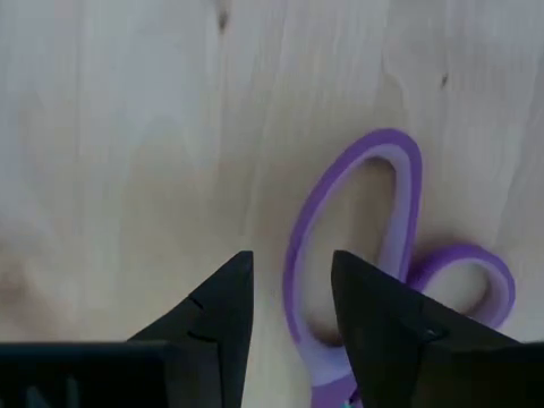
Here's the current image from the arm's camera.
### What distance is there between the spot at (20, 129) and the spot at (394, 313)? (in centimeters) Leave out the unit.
12.2

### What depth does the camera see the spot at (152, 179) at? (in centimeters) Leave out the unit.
11.8

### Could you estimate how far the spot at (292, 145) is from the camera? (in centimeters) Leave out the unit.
11.5

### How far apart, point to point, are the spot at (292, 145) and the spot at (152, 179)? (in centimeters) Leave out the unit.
4.7

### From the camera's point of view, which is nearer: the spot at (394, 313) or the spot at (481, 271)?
spot at (394, 313)

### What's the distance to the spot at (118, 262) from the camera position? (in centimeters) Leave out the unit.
12.3

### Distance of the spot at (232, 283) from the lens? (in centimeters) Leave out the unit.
8.1

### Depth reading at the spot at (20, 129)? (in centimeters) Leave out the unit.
11.5

